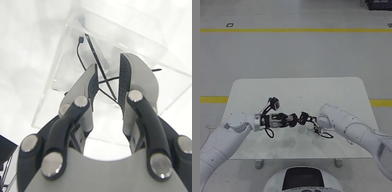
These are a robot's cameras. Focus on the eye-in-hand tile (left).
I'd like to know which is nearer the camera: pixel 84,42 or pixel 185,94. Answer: It looks like pixel 84,42 is nearer.
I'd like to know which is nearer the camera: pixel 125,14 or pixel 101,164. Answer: It looks like pixel 101,164 is nearer.
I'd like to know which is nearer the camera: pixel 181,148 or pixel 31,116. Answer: It looks like pixel 181,148 is nearer.
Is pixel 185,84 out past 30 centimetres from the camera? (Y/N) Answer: N
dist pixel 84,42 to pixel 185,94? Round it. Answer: ~13 centimetres
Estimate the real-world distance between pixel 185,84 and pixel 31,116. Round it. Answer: I'd say 19 centimetres.
